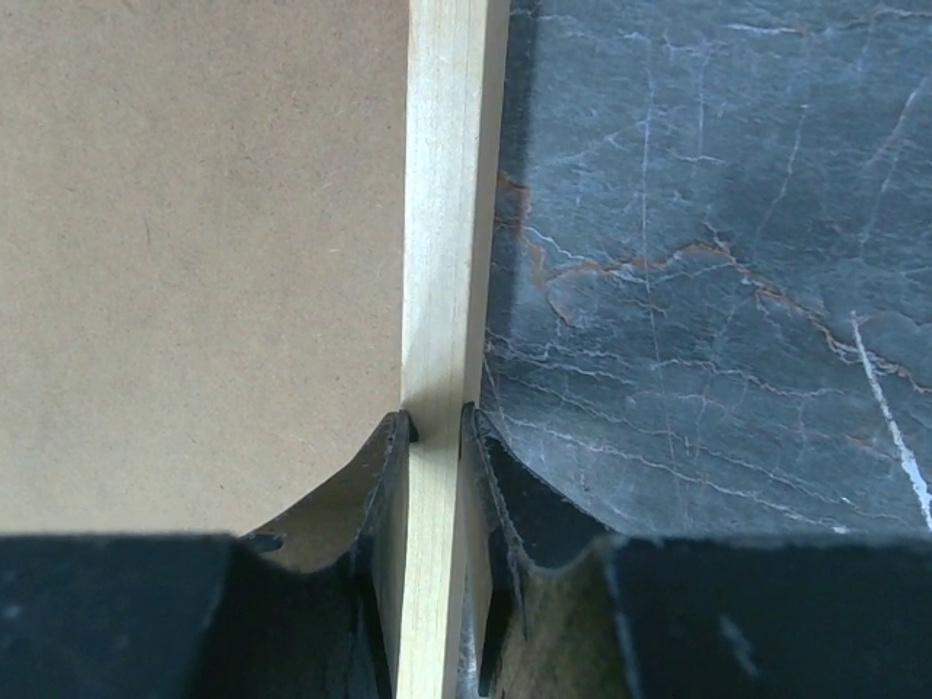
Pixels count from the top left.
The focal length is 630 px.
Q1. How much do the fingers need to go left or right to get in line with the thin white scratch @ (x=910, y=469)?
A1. 99 millimetres to the right

